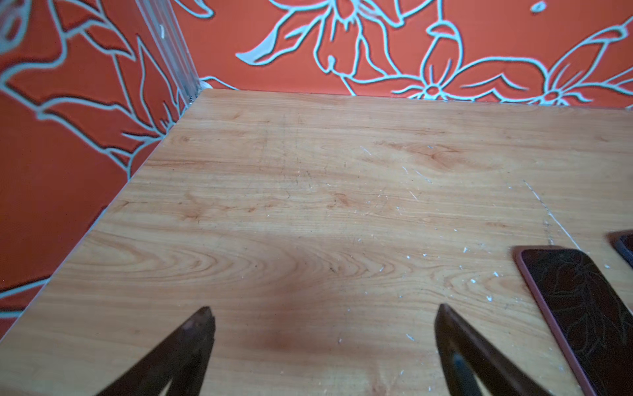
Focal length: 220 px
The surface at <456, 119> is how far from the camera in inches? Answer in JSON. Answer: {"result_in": 15.5}
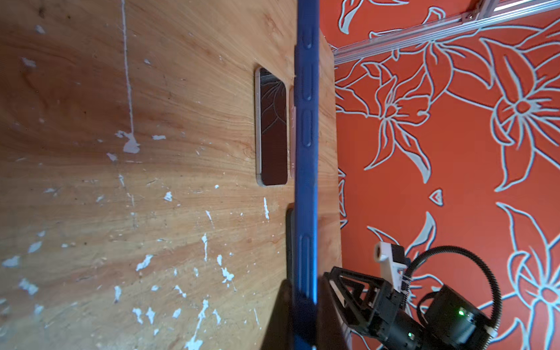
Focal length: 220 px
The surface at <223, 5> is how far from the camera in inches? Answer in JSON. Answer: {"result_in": 9.6}
